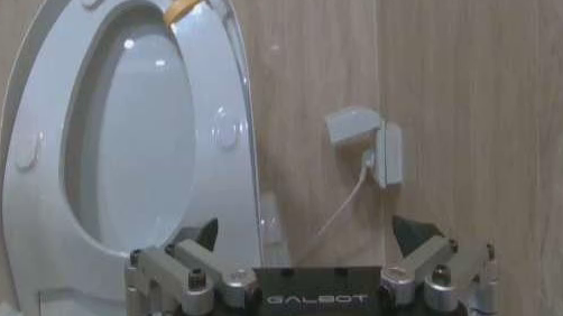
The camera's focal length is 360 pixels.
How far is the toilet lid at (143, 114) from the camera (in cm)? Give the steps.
Real span ≈ 38.1 cm
Endpoints: (1, 128), (250, 104)
Span in the image = √((250 - 1)² + (128 - 104)²) = 250 px
Depth = focal length · real span / span in the image = 360 · 38.1 / 250 = 54.9 cm
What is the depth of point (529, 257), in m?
0.385
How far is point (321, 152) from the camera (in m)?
0.832
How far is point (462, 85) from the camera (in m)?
0.519
